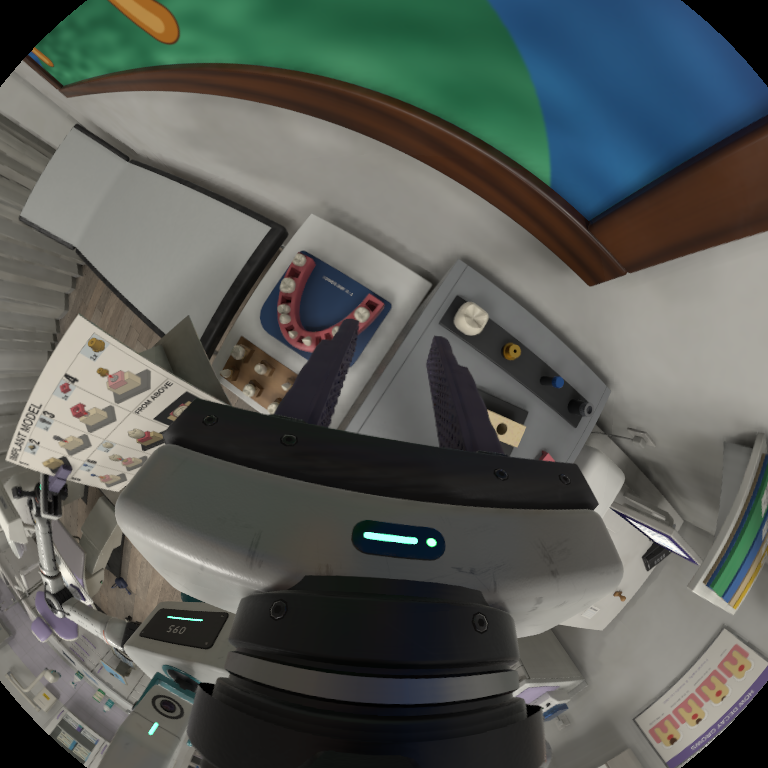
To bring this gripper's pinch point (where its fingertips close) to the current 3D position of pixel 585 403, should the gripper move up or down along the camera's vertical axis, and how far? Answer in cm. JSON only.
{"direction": "down", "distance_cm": 6.8}

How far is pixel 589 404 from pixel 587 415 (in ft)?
0.07

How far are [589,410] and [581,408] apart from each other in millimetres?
22

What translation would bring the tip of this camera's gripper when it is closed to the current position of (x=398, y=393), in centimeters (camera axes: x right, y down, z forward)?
(1.9, 4.6, 31.7)

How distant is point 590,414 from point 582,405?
25mm

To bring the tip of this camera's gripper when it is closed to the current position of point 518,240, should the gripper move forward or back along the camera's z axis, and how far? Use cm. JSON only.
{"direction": "forward", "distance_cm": 16.4}

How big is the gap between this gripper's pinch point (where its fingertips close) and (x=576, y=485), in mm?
155

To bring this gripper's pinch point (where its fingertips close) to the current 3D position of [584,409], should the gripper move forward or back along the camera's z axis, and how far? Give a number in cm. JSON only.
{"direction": "forward", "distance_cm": 26.9}

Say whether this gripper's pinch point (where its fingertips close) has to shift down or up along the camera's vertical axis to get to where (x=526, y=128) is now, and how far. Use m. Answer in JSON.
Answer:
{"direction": "up", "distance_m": 0.203}

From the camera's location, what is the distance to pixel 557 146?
169 millimetres

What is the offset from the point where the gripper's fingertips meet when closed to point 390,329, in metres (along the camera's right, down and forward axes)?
(0.008, -0.094, 0.448)

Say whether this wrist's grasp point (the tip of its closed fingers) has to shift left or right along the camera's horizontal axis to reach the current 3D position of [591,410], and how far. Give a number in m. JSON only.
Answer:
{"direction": "right", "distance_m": 0.404}

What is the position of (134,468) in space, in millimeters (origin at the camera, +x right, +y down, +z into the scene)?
(-509, 172, 426)

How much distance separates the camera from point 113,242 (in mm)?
778

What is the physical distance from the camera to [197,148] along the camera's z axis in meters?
0.57

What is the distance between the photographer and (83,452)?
0.31 m

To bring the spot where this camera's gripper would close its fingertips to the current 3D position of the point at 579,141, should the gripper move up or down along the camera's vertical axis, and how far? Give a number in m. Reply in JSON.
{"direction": "up", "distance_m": 0.178}

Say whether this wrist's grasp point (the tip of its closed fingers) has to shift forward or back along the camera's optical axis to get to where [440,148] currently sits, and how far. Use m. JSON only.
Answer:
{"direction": "forward", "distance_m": 0.039}

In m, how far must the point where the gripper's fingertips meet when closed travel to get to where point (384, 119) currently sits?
0.27

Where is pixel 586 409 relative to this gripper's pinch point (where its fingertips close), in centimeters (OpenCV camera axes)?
(38.8, 7.9, 26.8)
